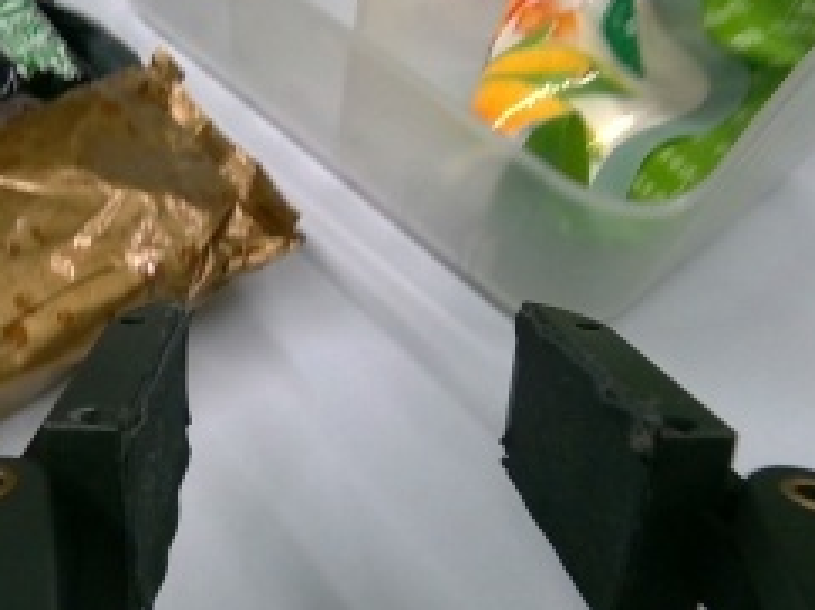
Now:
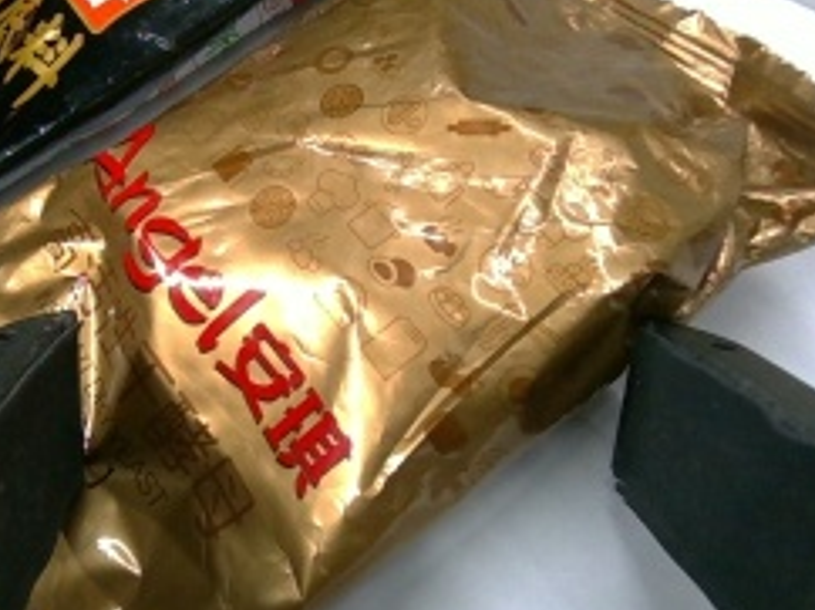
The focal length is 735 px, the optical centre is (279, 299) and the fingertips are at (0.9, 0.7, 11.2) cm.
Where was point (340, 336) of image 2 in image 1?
out of view
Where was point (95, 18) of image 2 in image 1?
out of view
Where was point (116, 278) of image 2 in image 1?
out of view
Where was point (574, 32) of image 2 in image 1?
[168, 145]
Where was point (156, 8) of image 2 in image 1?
out of view
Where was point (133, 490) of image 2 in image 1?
out of view
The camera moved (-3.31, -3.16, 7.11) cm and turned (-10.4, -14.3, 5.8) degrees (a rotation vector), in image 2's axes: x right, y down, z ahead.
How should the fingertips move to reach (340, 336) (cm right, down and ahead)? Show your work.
Same point in image 1: out of view, so can't triangulate
Depth ≈ 8.6 cm
Right of the camera = (x - centre x) · depth / focal length = (340 - 279) · 8.6 / 735 = 0.7 cm
Down from the camera = (y - centre y) · depth / focal length = (336 - 299) · 8.6 / 735 = 0.4 cm
Offset = (right, down, depth) - fingertips = (0.7, 0.4, 8.6) - (0.9, 0.7, 11.2) = (-0.2, -0.3, -2.6) cm
Is that point where the fingertips would close? maybe
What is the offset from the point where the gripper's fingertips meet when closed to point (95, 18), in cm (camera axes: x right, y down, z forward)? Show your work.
Same point in image 1: out of view, so can't triangulate
Depth ≈ 13.3 cm
Right of the camera = (x - centre x) · depth / focal length = (95 - 279) · 13.3 / 735 = -3.3 cm
Down from the camera = (y - centre y) · depth / focal length = (18 - 299) · 13.3 / 735 = -5.1 cm
Offset = (right, down, depth) - fingertips = (-3.3, -5.1, 13.3) - (0.9, 0.7, 11.2) = (-4.2, -5.8, 2.1) cm
Is that point where the fingertips would close? no
